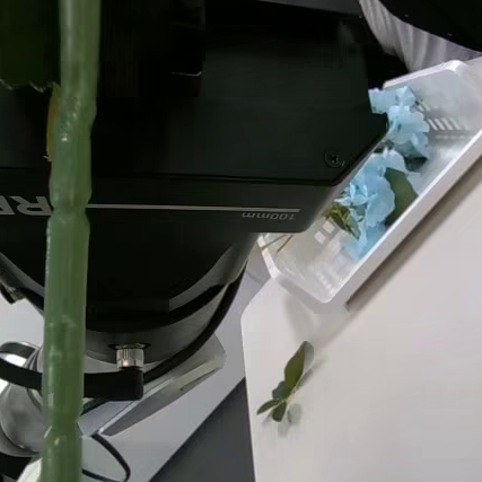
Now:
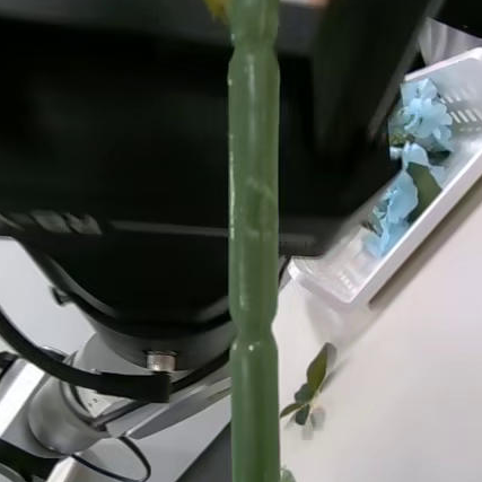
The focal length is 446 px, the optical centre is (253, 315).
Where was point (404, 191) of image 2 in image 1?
[382, 195]
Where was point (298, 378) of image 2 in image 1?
[276, 376]
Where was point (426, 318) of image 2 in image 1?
[399, 320]
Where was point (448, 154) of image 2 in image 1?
[424, 160]
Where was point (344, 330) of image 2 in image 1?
[322, 329]
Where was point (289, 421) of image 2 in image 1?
[266, 418]
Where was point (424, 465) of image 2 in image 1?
[394, 461]
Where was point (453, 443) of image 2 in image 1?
[421, 440]
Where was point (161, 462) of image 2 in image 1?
[139, 457]
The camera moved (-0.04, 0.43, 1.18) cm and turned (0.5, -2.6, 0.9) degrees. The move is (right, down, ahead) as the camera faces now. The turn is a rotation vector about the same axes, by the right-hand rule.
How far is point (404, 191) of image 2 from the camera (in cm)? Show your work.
In image 1: (382, 195)
Lens distortion: small
Corrected for the turn = (382, 195) rotated by (-0.5, 2.6, -0.9) degrees = (402, 195)
Shift in y = 195 - 191 = 4 px, too small to triangulate
Estimated depth: about 60.6 cm
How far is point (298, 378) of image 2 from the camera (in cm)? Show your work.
In image 1: (276, 376)
Lens distortion: small
Corrected for the turn = (276, 376) rotated by (-0.5, 2.6, -0.9) degrees = (297, 380)
Shift in y = 380 - 378 = 2 px, too small to triangulate
Estimated depth: about 70.8 cm
